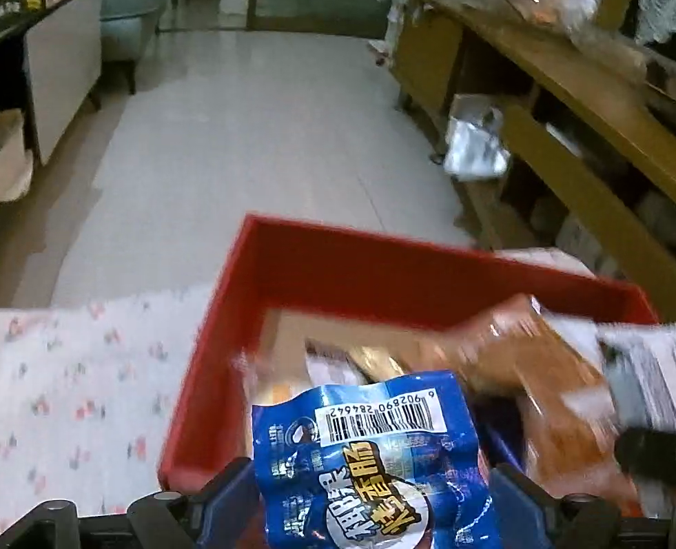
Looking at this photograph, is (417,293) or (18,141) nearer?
(417,293)

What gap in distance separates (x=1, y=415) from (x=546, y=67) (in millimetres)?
773

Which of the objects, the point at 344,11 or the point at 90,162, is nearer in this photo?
the point at 90,162

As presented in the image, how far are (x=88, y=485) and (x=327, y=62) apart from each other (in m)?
1.941

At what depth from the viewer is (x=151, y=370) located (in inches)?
11.87

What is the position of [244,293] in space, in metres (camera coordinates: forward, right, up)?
(0.312, -0.057, -0.011)

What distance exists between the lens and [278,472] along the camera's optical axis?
0.452ft

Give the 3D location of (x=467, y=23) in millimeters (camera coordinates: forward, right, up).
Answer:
(971, 257, 539)

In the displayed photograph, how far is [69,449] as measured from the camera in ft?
0.819

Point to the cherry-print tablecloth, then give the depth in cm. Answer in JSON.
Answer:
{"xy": [35, 386], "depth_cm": 27.3}

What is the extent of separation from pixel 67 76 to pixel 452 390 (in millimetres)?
1128

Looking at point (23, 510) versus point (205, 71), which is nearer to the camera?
point (23, 510)

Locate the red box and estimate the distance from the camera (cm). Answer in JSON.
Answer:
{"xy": [214, 365], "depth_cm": 25.0}

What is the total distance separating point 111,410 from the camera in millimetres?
275

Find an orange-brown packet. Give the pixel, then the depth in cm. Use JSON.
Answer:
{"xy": [538, 386], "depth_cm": 23.5}

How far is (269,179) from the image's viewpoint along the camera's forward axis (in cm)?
109.4

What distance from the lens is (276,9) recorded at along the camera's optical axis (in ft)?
7.712

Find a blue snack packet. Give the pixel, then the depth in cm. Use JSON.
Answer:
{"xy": [380, 503], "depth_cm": 13.1}

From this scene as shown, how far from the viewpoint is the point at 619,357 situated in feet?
0.520

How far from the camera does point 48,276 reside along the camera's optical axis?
77.7cm
